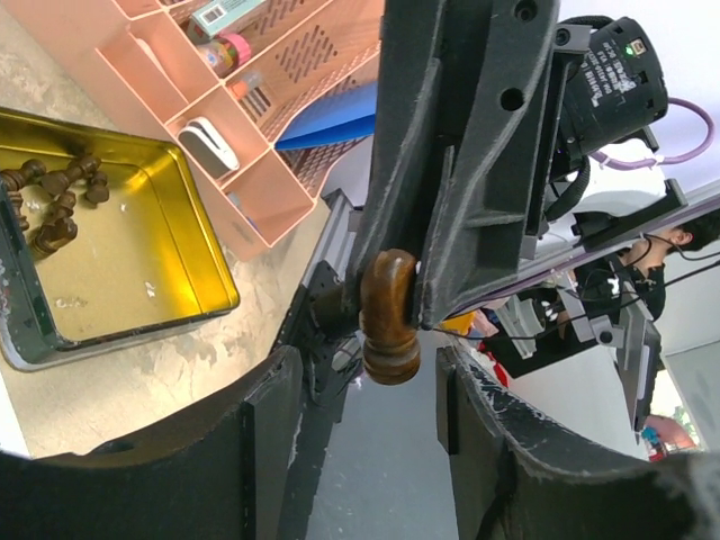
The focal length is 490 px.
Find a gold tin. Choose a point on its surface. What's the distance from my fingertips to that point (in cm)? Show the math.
Where the fingertips would meet: pixel (374, 357), depth ≈ 14.8 cm
Gold tin: pixel (158, 264), depth ≈ 44.3 cm
Forward = object depth - fingertip depth = 44.3 - 14.8 = 29.5 cm
Right of the fingertips ≈ -21.5 cm
Down from the fingertips ≈ -3.4 cm
Total distance = √(forward² + right² + down²) = √(29.5² + (-21.5)² + (-3.4)²) = 36.7 cm
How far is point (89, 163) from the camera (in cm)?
40.2
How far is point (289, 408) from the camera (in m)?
0.12
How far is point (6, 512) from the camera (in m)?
0.04
